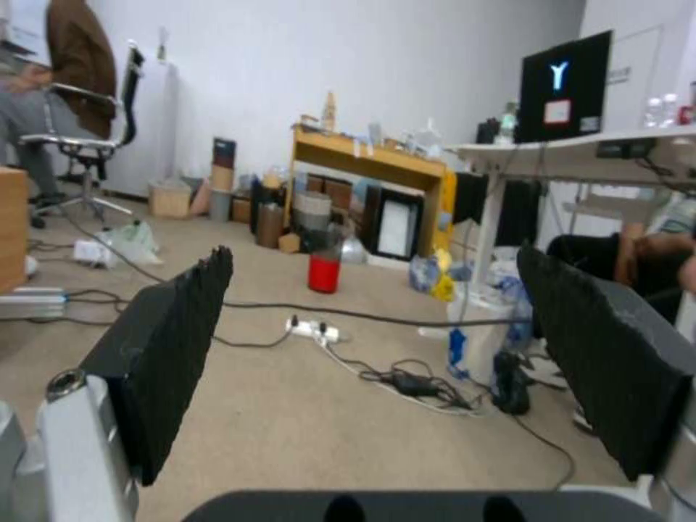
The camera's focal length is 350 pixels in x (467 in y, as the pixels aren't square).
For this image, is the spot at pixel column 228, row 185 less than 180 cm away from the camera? No.
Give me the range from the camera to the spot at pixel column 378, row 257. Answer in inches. About 117.2 in.
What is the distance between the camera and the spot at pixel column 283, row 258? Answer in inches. About 99.8 in.
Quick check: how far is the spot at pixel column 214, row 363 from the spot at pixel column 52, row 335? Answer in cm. About 49.8 cm.
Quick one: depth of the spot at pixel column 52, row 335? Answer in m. About 1.086 m.
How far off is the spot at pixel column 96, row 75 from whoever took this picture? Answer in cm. About 195.9 cm.
